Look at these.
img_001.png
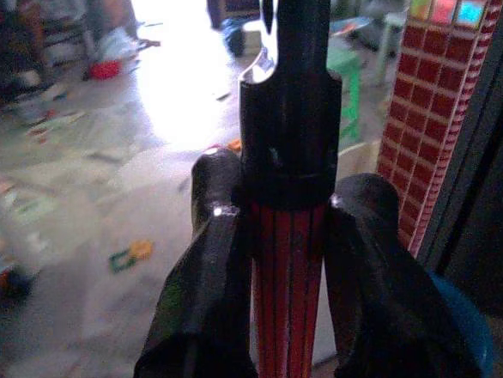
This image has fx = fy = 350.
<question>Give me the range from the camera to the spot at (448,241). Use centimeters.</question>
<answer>about 82.3 cm</answer>
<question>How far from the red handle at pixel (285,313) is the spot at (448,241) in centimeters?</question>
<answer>about 85.5 cm</answer>
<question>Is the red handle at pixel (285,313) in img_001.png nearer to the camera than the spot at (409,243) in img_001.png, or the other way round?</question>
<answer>the red handle at pixel (285,313) in img_001.png</answer>
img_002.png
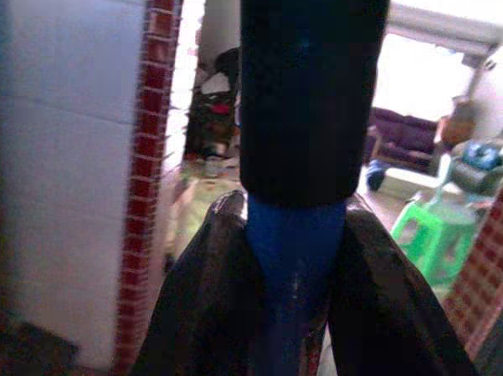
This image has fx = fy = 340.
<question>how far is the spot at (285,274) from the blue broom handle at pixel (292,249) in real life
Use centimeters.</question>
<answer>about 0.6 cm</answer>
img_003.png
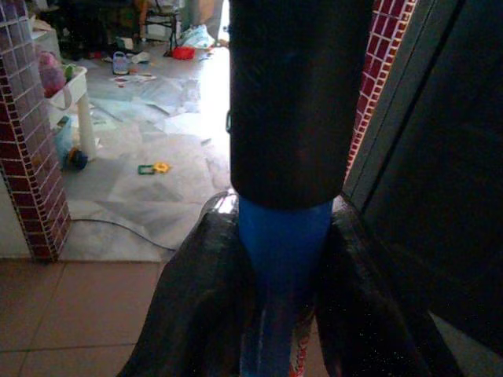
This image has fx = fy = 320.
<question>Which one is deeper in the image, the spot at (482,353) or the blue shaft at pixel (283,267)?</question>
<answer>the spot at (482,353)</answer>
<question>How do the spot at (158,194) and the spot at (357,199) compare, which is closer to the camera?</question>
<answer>the spot at (357,199)</answer>
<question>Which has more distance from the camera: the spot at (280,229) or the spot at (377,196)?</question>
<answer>the spot at (377,196)</answer>
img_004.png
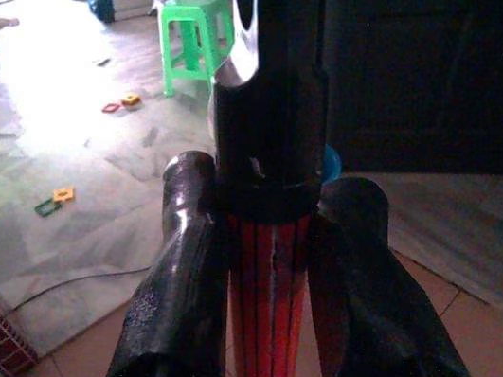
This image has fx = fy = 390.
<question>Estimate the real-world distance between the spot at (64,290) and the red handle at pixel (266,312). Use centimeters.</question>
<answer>about 108.9 cm</answer>
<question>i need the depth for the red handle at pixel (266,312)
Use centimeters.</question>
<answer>about 10.0 cm</answer>
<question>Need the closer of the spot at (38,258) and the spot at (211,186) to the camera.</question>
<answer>the spot at (211,186)</answer>
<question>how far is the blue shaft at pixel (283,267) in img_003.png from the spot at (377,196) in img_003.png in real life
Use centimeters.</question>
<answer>about 103.2 cm</answer>
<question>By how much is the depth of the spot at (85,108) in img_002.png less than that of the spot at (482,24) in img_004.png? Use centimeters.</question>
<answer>26.1 cm</answer>
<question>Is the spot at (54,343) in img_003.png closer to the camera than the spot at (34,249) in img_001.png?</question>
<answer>yes</answer>
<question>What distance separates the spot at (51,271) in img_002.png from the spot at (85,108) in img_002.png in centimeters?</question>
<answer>about 44.2 cm</answer>
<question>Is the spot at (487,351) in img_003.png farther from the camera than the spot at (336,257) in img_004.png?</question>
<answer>yes</answer>
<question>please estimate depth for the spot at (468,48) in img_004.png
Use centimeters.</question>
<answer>about 104.6 cm</answer>
